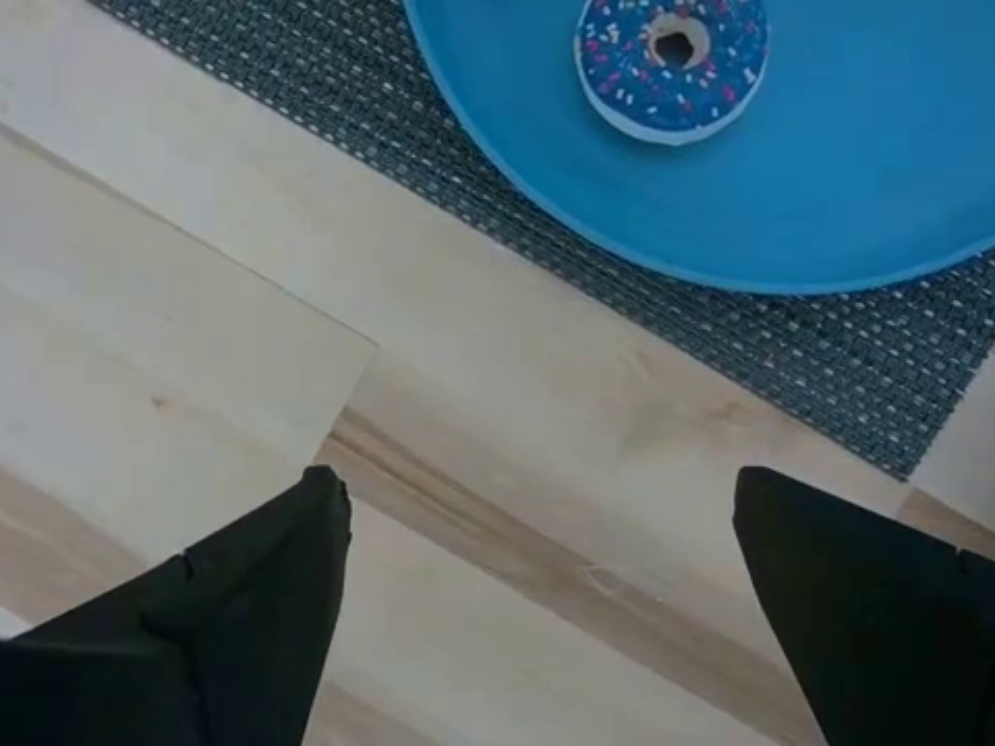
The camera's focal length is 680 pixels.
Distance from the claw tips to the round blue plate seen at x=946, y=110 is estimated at 16 cm.
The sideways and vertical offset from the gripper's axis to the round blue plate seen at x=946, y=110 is 11 cm right and 6 cm up.
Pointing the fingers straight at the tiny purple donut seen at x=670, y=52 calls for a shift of 4 cm right and 7 cm up.
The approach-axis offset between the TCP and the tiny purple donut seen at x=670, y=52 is 9 cm.
